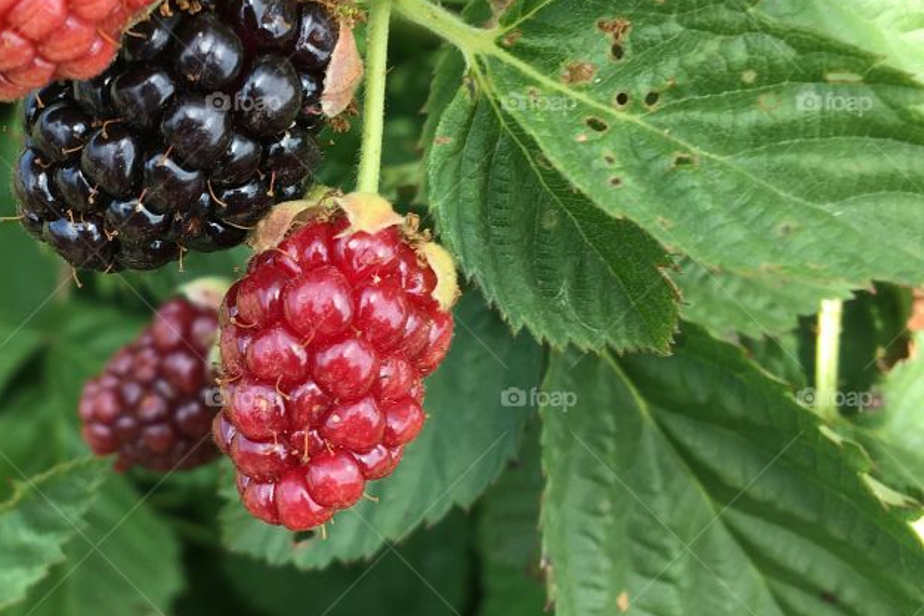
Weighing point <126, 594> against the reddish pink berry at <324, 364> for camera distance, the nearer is the reddish pink berry at <324, 364>.
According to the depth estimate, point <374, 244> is 0.12 meters from the camera.
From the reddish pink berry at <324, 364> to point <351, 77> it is 0.02 meters.
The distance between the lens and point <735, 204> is 0.12 meters.
